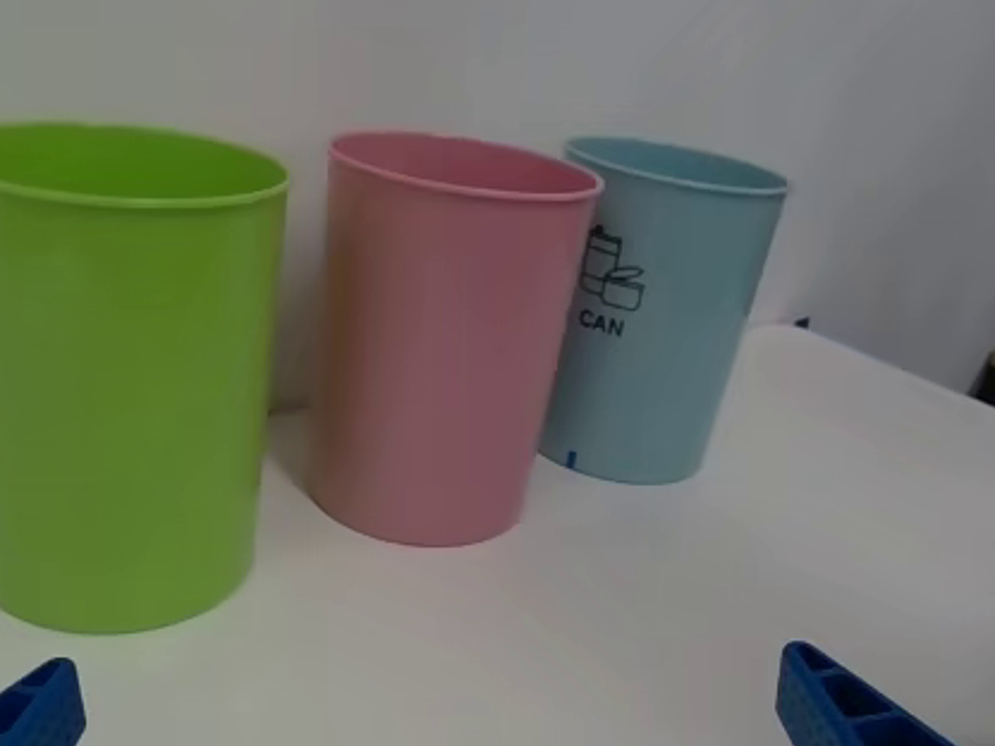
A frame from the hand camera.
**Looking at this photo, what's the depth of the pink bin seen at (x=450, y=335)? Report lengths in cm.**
About 49.2 cm from the camera.

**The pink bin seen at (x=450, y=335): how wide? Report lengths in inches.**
It measures about 5.4 in.

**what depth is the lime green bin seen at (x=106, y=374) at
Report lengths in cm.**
It's 39.5 cm away.

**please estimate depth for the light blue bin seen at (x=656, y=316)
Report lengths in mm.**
Around 602 mm.

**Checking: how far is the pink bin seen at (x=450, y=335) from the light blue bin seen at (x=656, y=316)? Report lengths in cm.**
Roughly 17.4 cm in a straight line.

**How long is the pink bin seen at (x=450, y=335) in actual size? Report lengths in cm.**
It's about 26.0 cm long.

